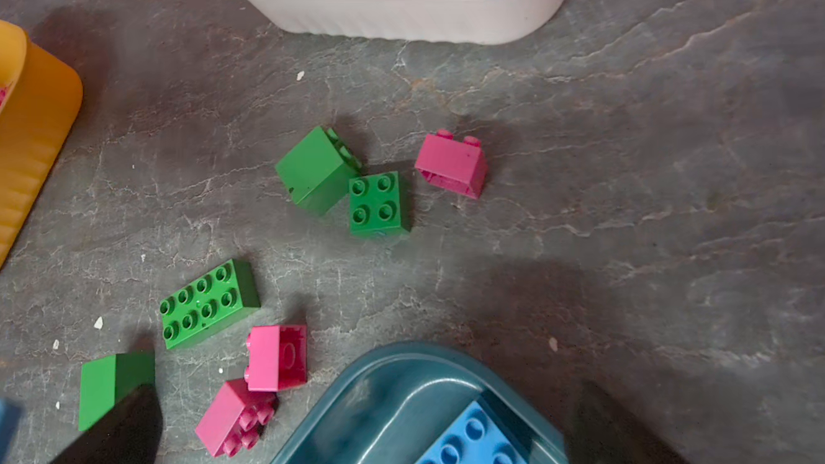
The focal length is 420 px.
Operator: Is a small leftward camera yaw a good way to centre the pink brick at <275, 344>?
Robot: yes
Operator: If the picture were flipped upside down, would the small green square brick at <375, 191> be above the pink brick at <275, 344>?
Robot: no
